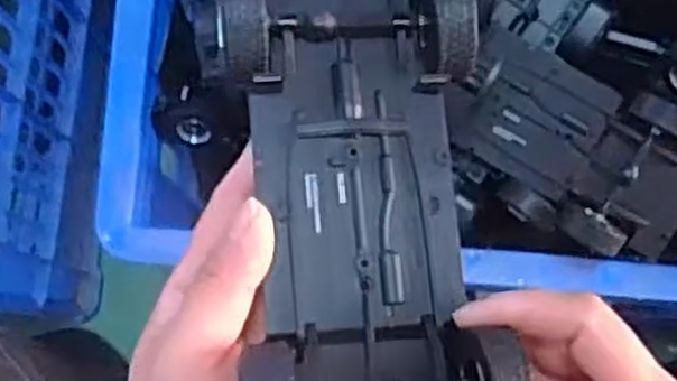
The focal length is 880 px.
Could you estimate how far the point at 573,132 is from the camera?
48.8cm

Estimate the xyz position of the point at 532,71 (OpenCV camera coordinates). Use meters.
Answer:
(0.108, -0.066, 0.487)

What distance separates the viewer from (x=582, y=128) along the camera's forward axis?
1.601 ft

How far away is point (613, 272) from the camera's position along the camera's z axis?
517mm

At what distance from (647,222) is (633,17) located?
0.12 metres

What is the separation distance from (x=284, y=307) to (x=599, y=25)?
27.5cm

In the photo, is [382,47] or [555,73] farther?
[555,73]

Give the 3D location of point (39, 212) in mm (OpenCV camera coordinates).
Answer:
(-269, 21, 806)

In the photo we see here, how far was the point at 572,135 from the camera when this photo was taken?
489mm

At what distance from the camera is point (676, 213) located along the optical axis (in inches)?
19.54

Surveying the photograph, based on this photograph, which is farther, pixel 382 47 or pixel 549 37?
pixel 549 37

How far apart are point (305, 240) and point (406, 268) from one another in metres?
0.04

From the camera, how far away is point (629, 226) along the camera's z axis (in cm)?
49.1

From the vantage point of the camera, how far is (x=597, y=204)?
488 millimetres

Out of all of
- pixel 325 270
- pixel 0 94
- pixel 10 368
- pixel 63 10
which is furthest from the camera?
pixel 63 10

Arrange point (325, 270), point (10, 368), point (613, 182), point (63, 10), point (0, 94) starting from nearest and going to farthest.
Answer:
point (325, 270) < point (613, 182) < point (10, 368) < point (0, 94) < point (63, 10)

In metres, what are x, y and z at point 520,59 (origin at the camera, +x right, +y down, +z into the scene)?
(0.101, -0.072, 0.487)

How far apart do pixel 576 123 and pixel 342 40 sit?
22.0cm

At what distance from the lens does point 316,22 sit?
305mm

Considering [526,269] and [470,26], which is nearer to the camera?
[470,26]

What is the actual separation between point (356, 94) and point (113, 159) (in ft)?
0.90

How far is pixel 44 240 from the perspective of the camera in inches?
32.23

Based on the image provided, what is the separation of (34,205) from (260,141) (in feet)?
1.77
